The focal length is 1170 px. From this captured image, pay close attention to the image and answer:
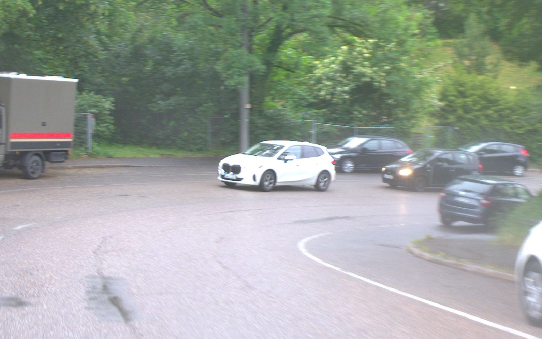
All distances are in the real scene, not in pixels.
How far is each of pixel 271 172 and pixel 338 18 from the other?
13.6m

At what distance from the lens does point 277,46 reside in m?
48.2

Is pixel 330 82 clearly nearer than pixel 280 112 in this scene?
No

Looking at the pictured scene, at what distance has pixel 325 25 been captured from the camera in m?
45.1

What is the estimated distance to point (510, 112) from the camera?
55092mm

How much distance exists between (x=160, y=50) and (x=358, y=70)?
9.77m

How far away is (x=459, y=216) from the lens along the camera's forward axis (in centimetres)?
3173

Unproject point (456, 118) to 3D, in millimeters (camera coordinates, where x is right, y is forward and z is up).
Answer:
(8620, 54428, 2331)

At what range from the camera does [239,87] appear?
162 feet

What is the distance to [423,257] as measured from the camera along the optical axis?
18.6 metres

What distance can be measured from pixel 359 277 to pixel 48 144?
22.1m

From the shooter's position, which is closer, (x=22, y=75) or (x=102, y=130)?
(x=22, y=75)

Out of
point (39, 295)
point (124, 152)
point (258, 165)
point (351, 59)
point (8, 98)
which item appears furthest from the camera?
point (351, 59)

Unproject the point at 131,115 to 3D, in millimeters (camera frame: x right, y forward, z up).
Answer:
(-6179, 51900, 2363)

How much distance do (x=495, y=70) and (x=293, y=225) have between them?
106 ft

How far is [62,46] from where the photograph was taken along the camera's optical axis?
139 feet

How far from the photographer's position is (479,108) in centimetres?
5472

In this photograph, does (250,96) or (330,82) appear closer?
(250,96)

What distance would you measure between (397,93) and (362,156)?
24.2 feet

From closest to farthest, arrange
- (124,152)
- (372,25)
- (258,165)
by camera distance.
(258,165), (124,152), (372,25)

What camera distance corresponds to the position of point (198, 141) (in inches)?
1967

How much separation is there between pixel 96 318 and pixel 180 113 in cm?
4101

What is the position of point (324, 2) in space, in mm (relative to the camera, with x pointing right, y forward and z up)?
(1956, 42397, 6022)
